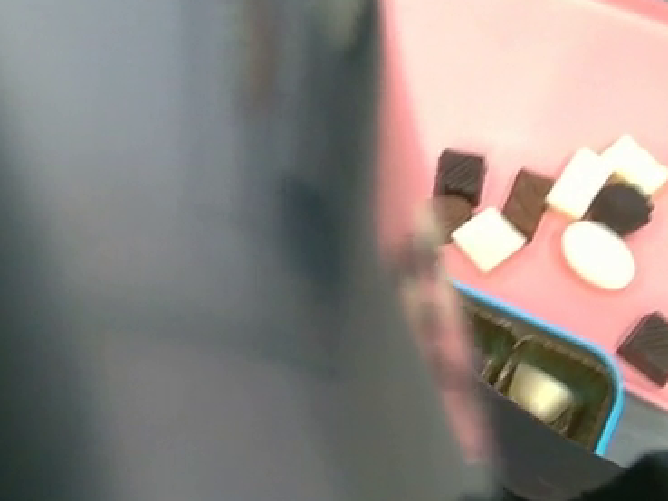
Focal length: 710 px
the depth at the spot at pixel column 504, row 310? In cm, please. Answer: 30.1cm
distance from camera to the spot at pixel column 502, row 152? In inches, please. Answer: 15.3in
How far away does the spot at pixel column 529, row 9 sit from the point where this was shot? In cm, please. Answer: 42.4cm
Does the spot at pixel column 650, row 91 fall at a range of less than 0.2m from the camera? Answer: no
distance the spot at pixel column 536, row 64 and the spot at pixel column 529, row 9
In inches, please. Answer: 1.6in
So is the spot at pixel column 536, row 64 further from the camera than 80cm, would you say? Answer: no
